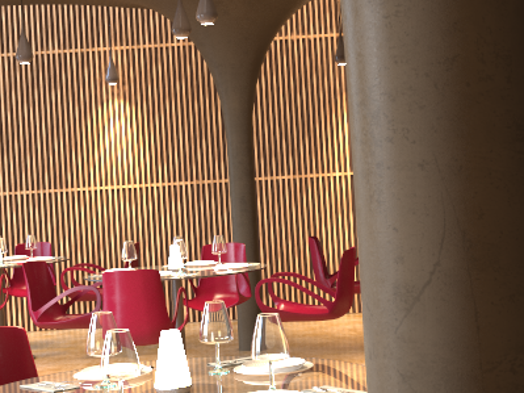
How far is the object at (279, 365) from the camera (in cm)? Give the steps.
Endpoints: (234, 371), (310, 362)
Actual span ~ 31.2 cm
Span in the image = sqrt((310 - 234)**2 + (371 - 362)**2) = 77 px
Focal length ~ 1160 px
Distance = focal length * actual span / span in the image = 1160 * 31.2 / 77 = 470.0 cm
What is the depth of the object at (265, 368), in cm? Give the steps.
Endpoints: (235, 373), (312, 363)
Actual span ~ 32.0 cm
Span in the image = sqrt((312 - 235)**2 + (373 - 363)**2) = 78 px
Distance = focal length * actual span / span in the image = 1160 * 32.0 / 78 = 475.9 cm
